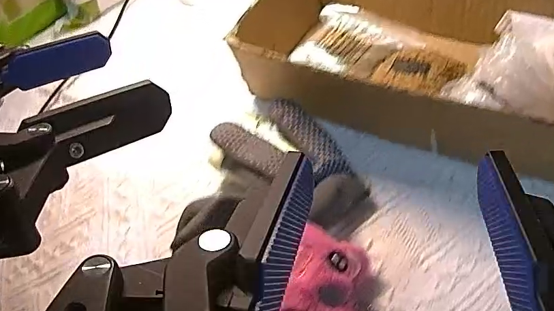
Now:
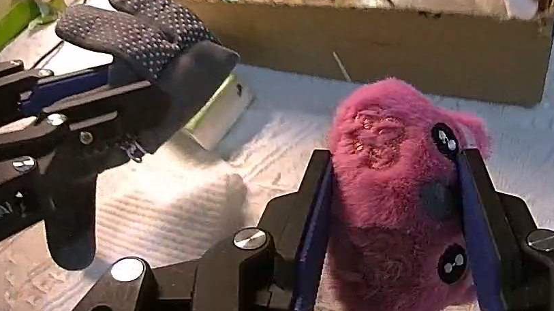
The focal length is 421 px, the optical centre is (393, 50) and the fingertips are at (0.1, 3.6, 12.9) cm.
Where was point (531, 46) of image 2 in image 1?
out of view
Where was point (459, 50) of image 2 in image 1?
out of view
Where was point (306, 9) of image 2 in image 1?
[415, 98]
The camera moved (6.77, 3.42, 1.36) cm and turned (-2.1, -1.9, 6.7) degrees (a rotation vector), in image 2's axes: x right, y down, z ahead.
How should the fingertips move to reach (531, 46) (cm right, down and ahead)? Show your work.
Same point in image 1: out of view, so can't triangulate
Estimated depth ~ 17.8 cm
Right of the camera ~ 6.1 cm
Down from the camera ~ -0.2 cm
From the fingertips = (right, down, depth) - fingertips = (6.1, -0.2, 17.8) - (0.1, 3.6, 12.9) = (6.0, -3.8, 4.9) cm
Would closing now pinch that exact spot? no
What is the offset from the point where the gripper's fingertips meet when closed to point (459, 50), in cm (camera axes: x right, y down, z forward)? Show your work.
Same point in image 1: out of view, so can't triangulate
Estimated depth ~ 19.3 cm
Right of the camera = (x - centre x) * depth / focal length = (459 - 393) * 19.3 / 421 = 3.0 cm
Down from the camera = (y - centre y) * depth / focal length = (50 - 50) * 19.3 / 421 = 0.0 cm
From the fingertips = (right, down, depth) - fingertips = (3.0, 0.0, 19.3) - (0.1, 3.6, 12.9) = (2.9, -3.6, 6.4) cm
Would closing now pinch that exact spot? no
